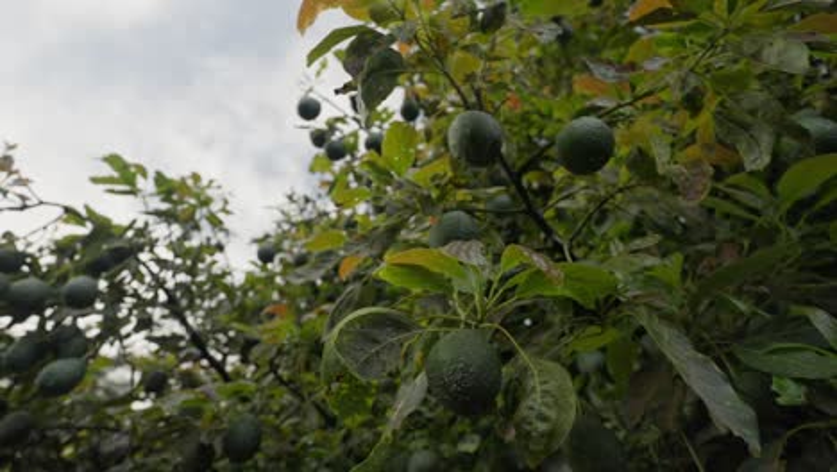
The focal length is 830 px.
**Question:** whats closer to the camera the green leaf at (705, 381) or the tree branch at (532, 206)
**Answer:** green leaf

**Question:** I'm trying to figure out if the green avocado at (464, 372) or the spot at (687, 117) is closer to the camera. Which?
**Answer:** green avocado at (464, 372)

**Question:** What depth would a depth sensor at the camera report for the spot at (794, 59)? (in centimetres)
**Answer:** 89.1

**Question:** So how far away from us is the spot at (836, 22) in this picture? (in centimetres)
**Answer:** 95.5

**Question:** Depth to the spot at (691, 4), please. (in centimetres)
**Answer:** 96.9

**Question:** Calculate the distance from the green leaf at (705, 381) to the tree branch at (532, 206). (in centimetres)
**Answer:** 40.2

